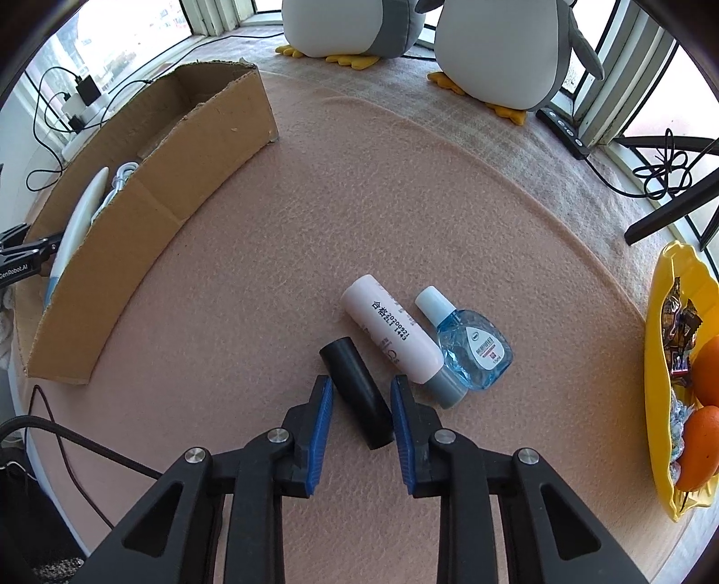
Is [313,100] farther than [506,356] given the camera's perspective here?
Yes

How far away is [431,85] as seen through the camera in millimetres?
199

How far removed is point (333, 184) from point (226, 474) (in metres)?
0.161

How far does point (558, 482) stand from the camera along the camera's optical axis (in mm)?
51

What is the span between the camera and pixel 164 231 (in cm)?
14.1

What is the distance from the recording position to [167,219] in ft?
0.450

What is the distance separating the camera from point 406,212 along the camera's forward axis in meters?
0.154

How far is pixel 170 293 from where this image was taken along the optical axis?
5.75 inches

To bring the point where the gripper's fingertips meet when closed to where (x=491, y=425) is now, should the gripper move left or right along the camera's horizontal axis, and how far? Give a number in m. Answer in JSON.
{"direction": "right", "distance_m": 0.066}

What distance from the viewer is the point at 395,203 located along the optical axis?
156 mm

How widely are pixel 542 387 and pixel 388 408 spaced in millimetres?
88

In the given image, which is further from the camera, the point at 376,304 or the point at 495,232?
the point at 495,232

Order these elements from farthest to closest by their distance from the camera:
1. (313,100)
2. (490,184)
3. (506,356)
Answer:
(313,100) → (490,184) → (506,356)

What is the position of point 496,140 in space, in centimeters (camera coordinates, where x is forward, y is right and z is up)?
(17.6, 11.1, 14.0)

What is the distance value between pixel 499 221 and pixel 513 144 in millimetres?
95

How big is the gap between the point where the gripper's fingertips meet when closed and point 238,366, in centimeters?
6.6

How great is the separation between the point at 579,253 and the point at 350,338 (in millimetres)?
165

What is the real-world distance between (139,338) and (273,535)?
162 mm

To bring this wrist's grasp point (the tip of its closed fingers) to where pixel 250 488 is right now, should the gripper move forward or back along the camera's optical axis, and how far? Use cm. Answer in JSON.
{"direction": "back", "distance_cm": 7.4}

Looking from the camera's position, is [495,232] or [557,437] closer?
[557,437]

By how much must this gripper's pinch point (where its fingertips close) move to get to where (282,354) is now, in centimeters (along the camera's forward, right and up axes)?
(0.6, -4.1, 1.5)

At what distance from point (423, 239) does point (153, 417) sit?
195 mm

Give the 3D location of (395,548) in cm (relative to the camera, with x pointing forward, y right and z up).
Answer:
(10.6, 1.8, -12.5)

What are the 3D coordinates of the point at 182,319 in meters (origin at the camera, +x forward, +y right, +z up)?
(0.141, -0.106, -0.005)

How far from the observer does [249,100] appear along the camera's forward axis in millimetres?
128

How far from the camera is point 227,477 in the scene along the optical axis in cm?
6.3

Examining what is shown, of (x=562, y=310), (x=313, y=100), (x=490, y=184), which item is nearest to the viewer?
(x=562, y=310)
